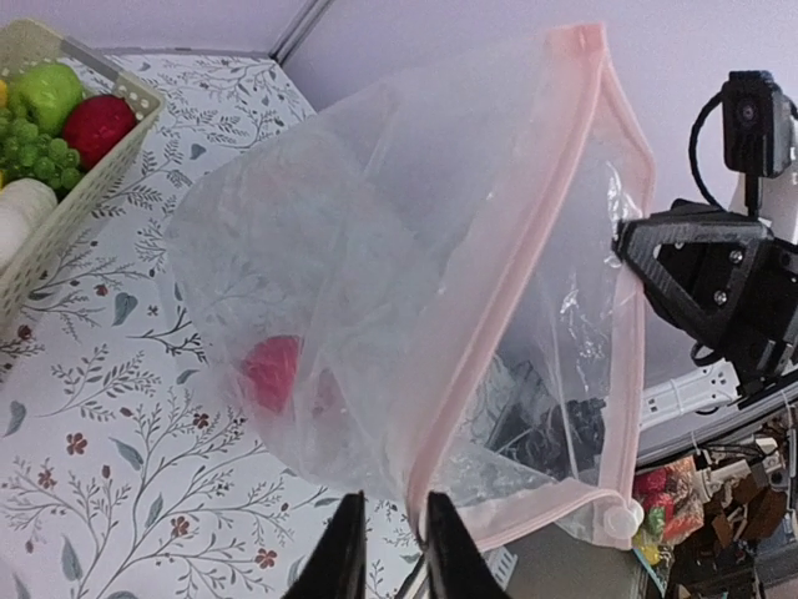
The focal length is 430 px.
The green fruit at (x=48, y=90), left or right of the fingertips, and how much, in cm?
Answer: That's 30.9cm left.
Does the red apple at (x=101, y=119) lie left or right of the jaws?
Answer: It's left for the red apple at (x=101, y=119).
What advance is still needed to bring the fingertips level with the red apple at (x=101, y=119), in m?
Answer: Something like 0.262m.
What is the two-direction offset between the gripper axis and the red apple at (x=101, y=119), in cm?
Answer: You'd move 25.7cm left and 10.1cm up.
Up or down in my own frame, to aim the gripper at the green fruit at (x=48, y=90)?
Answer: It's up.
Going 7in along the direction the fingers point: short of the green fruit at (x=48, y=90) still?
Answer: yes
